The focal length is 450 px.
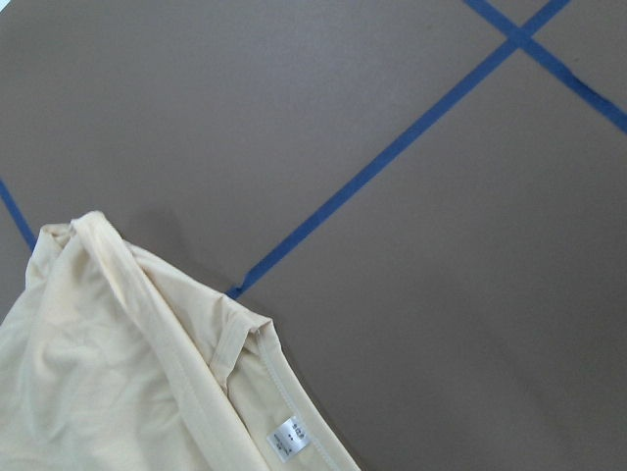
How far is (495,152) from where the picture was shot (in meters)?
0.300

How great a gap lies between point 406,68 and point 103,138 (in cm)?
26.4

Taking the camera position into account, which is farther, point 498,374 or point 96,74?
point 96,74

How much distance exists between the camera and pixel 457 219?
0.300 meters

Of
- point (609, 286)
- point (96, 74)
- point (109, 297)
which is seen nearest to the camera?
point (609, 286)

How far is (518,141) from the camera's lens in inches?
11.68

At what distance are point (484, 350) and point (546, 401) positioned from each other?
4.4 cm

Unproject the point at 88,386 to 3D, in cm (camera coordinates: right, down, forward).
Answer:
(-17.7, 11.9, 35.3)

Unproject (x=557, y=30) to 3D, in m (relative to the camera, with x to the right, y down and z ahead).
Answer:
(0.162, -0.135, 0.301)

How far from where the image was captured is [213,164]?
360 millimetres

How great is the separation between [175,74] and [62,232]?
6.56 inches

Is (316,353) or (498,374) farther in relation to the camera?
(316,353)

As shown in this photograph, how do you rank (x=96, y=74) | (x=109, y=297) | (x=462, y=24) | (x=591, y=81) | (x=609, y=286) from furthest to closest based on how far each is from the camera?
(x=96, y=74)
(x=109, y=297)
(x=462, y=24)
(x=591, y=81)
(x=609, y=286)

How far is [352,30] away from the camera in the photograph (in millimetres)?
345

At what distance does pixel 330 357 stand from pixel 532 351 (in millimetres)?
127

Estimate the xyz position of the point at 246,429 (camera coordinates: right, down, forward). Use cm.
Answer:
(-4.8, 13.7, 31.7)

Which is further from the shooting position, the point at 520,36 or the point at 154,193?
the point at 154,193

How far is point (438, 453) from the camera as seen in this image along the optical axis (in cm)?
28.0

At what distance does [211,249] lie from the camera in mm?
349

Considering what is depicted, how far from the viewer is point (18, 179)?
421 mm

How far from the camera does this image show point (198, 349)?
333 millimetres

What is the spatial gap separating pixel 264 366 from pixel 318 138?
0.170 m

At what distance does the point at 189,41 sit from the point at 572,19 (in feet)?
0.963
